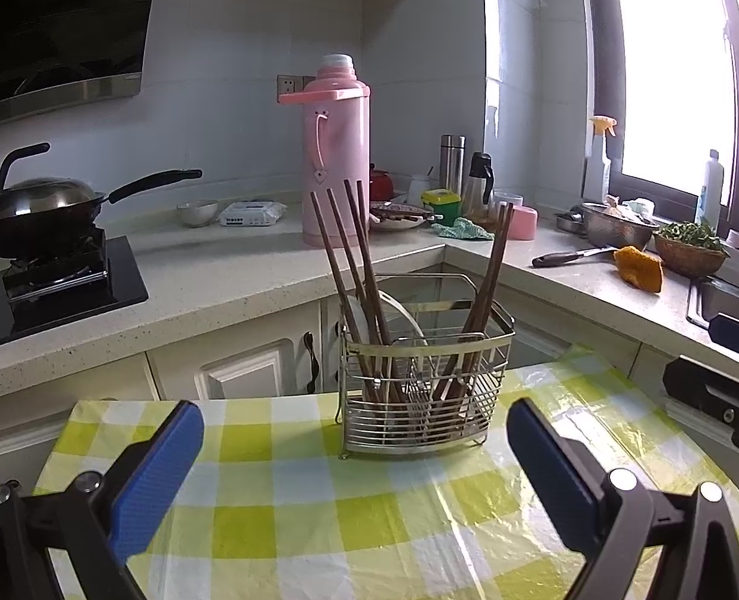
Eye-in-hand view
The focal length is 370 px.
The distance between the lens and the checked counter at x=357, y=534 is 0.273 m.
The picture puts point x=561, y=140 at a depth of 0.988 m.
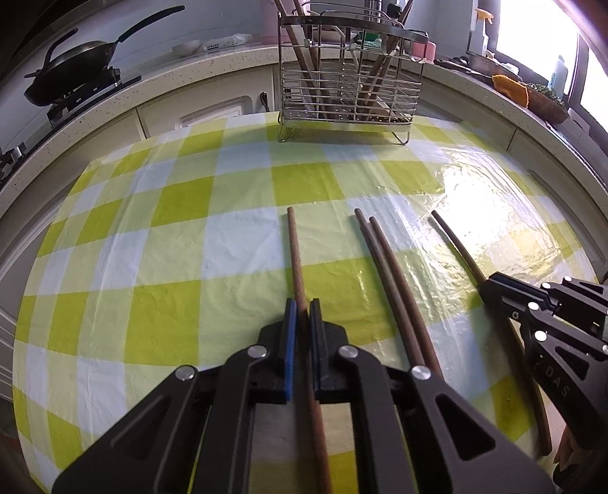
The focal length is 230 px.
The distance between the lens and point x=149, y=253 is 0.156 m.
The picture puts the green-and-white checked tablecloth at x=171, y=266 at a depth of 0.149 m.
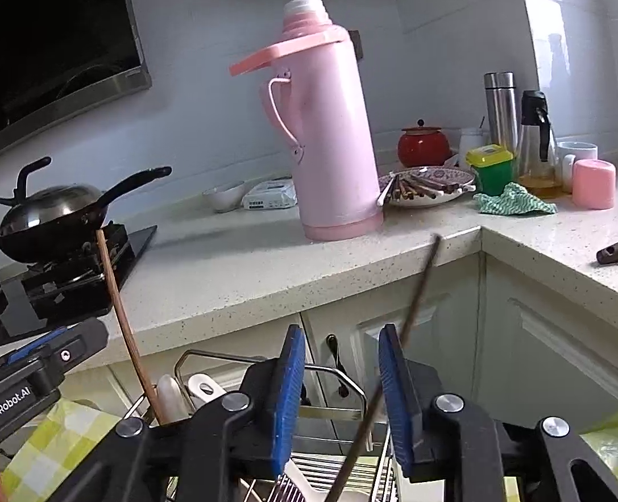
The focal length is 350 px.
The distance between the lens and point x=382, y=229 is 0.528 m.
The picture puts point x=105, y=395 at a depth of 0.437 m.
